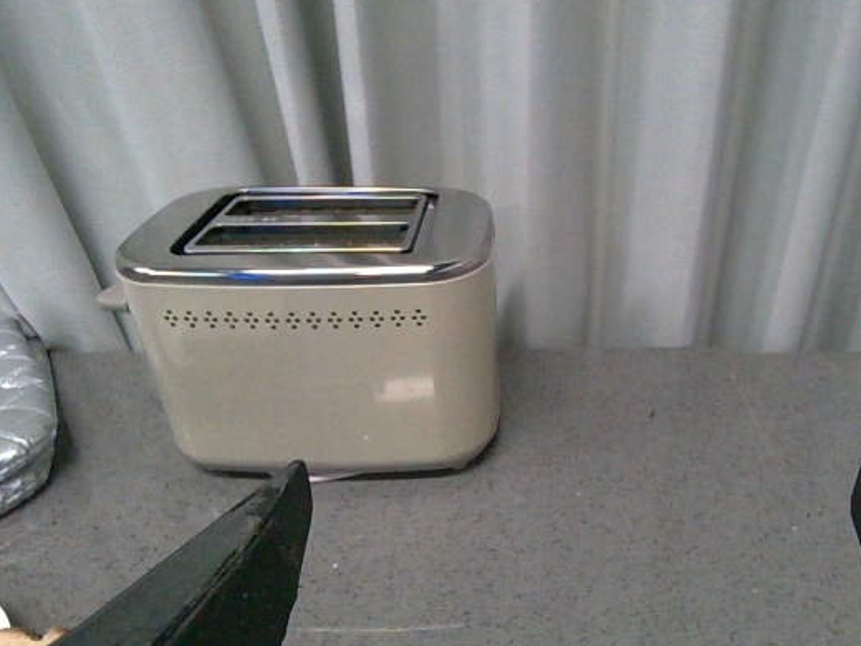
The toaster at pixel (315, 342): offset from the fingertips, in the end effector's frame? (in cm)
13.9 cm left; 15.3 cm down; 29.4 cm forward.
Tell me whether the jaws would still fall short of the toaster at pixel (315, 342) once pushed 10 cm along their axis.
Yes.
